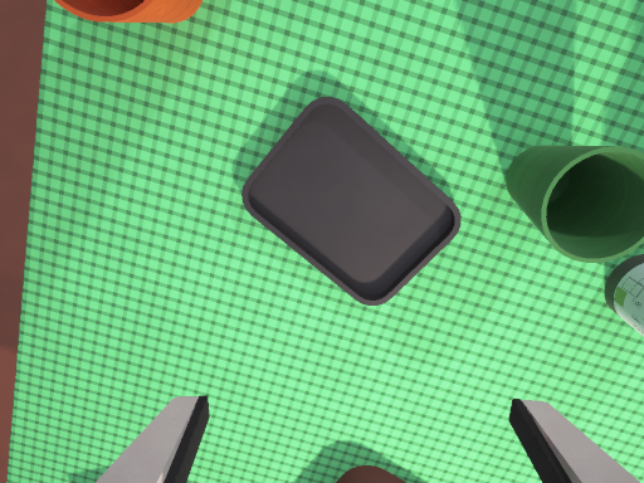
What is the distance between the cup at (582, 199) and pixel (369, 283), measured point to point?
18.3 centimeters.
depth of pixel (489, 71)
34.0 centimeters.
Say how far the tray at (350, 203) is from pixel (81, 259).
25.4 centimeters.
Depth estimate for the tray at (350, 203), please.
37.7 centimeters.
So how far away from us is the cup at (582, 199) in this picture?
34.0 centimeters.
Judging by depth only, is pixel (54, 381) nearer to the viewer than pixel (74, 155)? Write 1 for yes and 0 for no.
0
Length of the straight line joining pixel (74, 155) and pixel (152, 152)?
6.8 centimeters.
